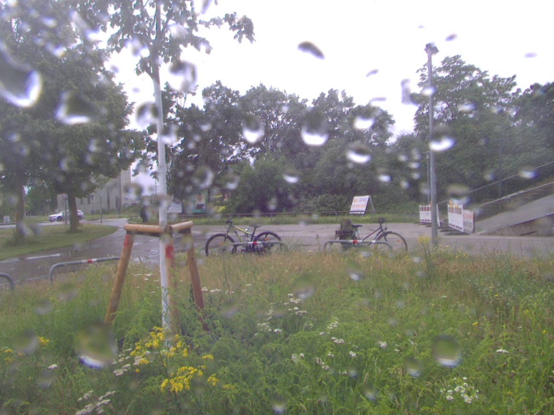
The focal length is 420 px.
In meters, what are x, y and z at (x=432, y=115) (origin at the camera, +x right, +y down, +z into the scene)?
(3.19, -1.81, 8.62)

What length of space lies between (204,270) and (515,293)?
15.1 feet

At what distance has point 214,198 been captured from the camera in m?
42.5

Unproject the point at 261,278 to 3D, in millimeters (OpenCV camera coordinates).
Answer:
(-237, 1066, 6422)

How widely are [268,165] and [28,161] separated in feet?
75.7

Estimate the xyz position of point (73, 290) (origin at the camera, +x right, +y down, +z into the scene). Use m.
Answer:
(-3.06, 1.21, 6.20)

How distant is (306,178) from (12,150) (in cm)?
3113

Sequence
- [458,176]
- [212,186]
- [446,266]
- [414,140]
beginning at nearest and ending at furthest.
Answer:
[446,266] < [458,176] < [414,140] < [212,186]

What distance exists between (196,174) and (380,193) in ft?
69.7

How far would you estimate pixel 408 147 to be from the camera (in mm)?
43398

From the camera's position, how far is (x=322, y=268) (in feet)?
23.0

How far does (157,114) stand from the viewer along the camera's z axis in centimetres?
334

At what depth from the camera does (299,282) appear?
645 cm

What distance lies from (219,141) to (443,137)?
27.1 meters

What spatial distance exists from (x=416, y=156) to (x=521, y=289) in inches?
1565

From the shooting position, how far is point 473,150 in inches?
1496

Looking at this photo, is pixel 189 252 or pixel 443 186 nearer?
pixel 189 252

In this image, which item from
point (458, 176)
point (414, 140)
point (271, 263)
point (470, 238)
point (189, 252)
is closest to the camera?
point (189, 252)

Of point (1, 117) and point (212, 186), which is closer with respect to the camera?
point (1, 117)

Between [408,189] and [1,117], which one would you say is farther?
[408,189]

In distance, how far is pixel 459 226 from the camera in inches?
656

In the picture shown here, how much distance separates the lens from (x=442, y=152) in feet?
130

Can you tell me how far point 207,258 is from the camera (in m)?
9.13
